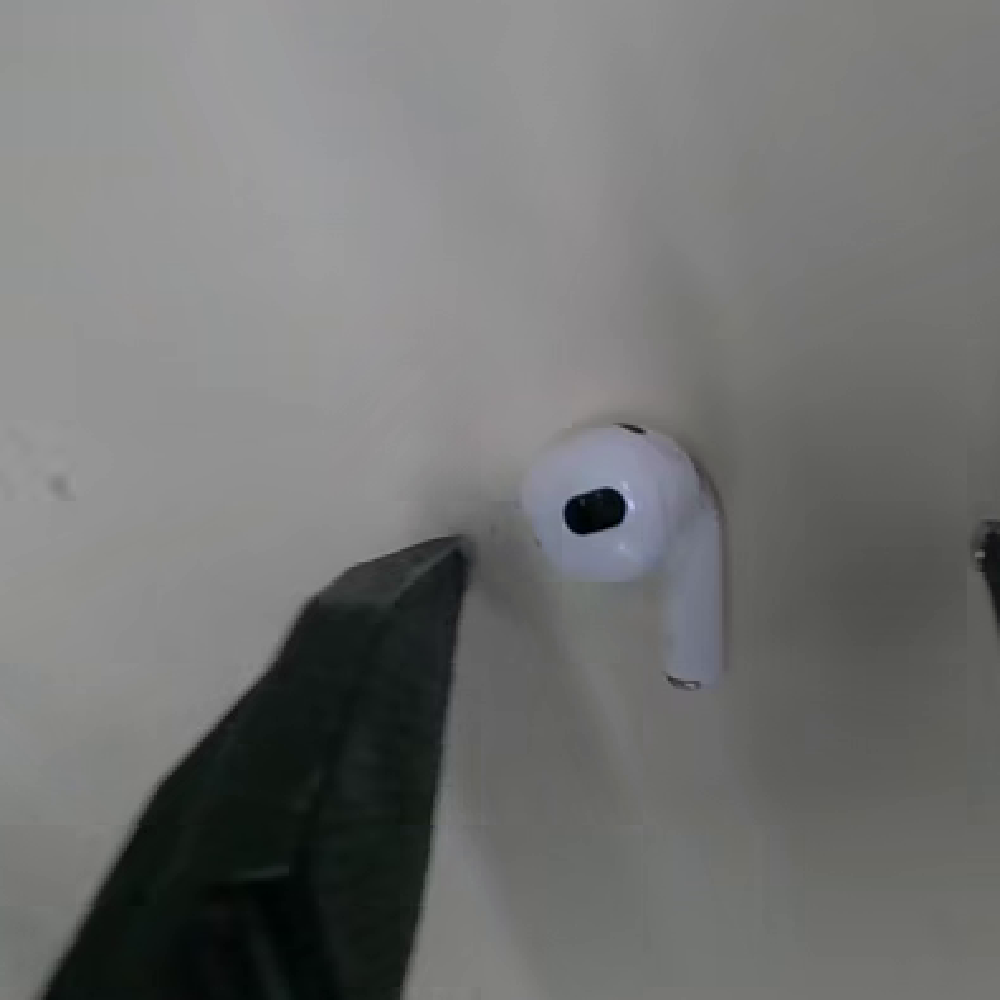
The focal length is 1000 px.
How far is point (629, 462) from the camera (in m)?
0.096
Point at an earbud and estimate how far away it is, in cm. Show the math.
Pixel: (618, 505)
Edges: (554, 443), (722, 611)
Span in pixels = √((722 - 554)² + (611 - 443)²) = 238 px
Actual span ≈ 2.5 cm
Depth = focal length · actual span / span in pixels = 1000 · 2.5 / 238 = 10.5 cm
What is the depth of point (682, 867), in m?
0.116
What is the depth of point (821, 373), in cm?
9.9
